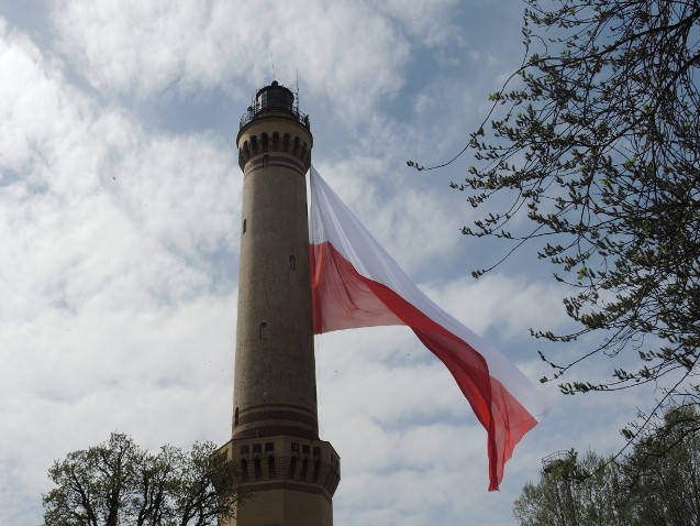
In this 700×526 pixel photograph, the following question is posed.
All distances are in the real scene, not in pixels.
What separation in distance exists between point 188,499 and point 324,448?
8888 mm

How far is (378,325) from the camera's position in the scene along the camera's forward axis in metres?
27.8

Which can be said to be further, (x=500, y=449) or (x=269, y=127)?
(x=269, y=127)

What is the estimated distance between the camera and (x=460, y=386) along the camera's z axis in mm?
25618

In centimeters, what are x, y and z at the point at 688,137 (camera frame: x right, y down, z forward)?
(358, -133, 840)

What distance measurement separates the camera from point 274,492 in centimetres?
3323

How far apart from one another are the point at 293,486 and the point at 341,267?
415 inches

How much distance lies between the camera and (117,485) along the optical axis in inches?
1049

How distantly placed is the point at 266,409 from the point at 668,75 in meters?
29.0

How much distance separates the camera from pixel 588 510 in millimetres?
35995

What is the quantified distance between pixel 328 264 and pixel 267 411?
8561 mm

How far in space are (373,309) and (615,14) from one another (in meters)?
20.8

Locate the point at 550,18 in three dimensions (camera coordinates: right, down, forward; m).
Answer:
(2.18, -2.67, 8.57)

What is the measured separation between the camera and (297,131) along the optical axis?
42329mm

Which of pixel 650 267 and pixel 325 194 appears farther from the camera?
pixel 325 194

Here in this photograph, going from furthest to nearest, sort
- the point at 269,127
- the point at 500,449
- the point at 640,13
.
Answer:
the point at 269,127, the point at 500,449, the point at 640,13

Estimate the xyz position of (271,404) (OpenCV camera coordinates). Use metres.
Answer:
(-3.53, 6.37, 34.94)

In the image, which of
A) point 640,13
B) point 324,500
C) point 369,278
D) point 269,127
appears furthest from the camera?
point 269,127

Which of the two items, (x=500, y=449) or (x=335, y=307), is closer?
(x=500, y=449)

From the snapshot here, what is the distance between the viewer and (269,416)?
3469cm

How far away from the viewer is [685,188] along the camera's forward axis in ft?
27.3

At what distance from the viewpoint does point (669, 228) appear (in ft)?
26.5

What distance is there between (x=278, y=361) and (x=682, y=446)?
58.0 feet
